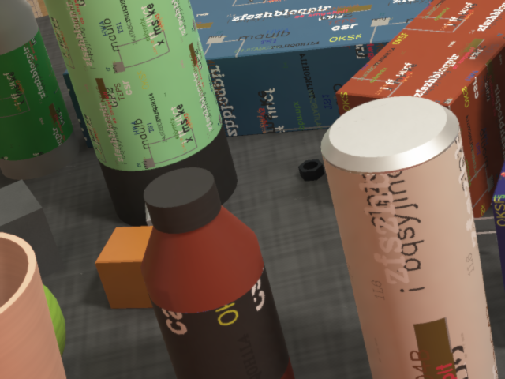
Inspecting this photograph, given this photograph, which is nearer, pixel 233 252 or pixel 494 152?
pixel 233 252

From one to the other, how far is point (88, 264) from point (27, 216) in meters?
0.05

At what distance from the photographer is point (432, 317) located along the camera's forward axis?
18.17 inches

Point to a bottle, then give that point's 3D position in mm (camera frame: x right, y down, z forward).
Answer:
(209,284), at (-18, 39, 482)

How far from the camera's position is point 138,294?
2.007ft

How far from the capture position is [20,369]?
1.508ft

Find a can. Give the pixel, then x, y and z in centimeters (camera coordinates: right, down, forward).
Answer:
[410, 239], at (5.9, 1.9, 44.2)

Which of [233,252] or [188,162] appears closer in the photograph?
[233,252]

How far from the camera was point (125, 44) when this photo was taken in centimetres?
62.0

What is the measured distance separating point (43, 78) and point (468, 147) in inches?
11.42

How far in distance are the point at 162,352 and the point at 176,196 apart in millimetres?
128

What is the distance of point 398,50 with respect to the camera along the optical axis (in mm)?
631

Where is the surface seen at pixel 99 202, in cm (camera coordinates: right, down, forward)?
(-9.3, 0.8, 72.2)

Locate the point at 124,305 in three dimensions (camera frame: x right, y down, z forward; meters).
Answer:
(-0.067, 0.061, 0.618)

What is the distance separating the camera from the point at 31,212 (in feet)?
2.12

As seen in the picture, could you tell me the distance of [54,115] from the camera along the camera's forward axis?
0.76 m

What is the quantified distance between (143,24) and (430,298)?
0.24 metres

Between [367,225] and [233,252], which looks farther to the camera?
[233,252]

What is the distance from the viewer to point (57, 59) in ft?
3.05
